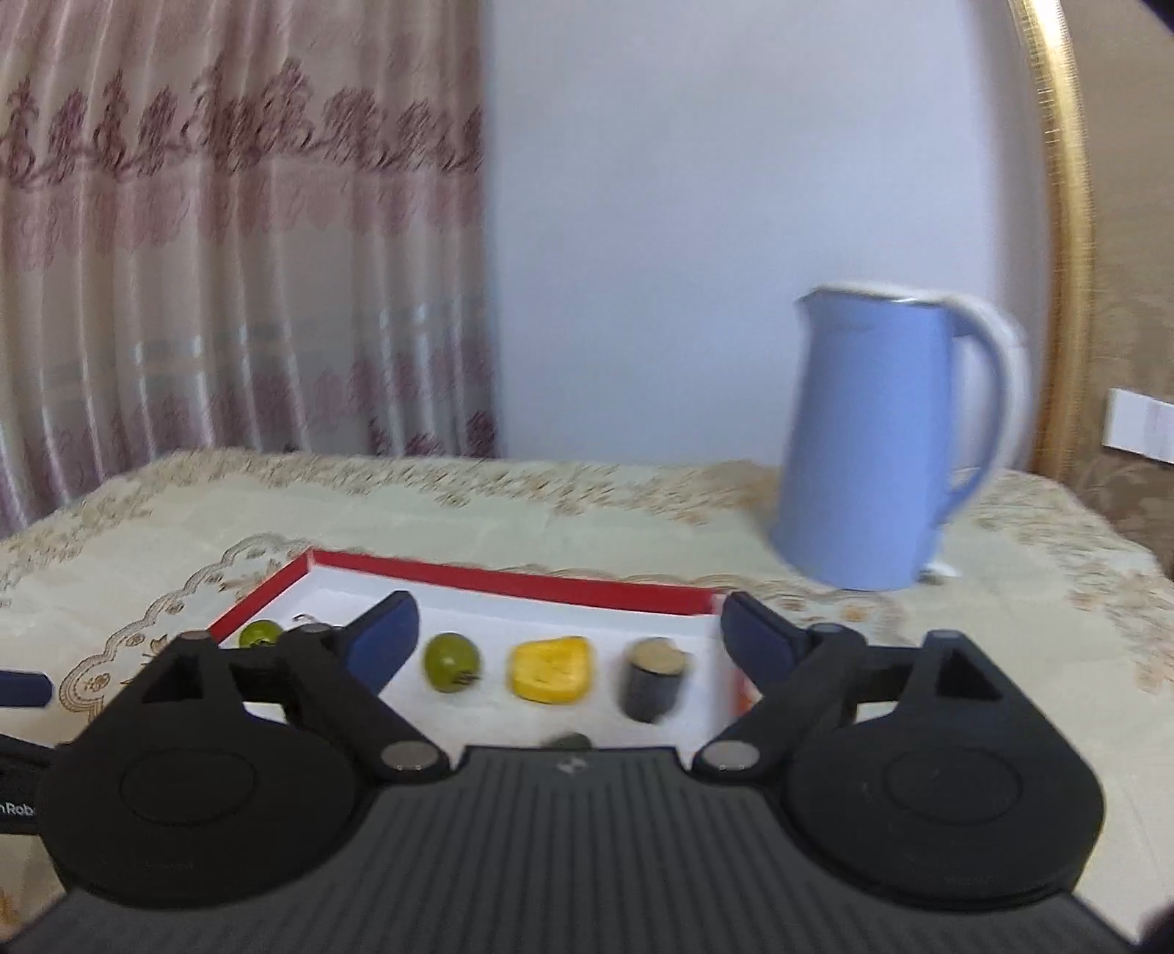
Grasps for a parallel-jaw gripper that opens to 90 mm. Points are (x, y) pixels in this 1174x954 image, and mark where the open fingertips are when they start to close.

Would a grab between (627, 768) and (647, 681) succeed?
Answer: No

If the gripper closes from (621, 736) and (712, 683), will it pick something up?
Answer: Yes

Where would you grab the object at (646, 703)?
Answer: [[600, 690], [704, 696]]

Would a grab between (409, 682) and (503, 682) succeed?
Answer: Yes

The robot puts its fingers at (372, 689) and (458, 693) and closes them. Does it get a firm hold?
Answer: No

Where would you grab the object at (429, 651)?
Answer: [[413, 680], [500, 677]]

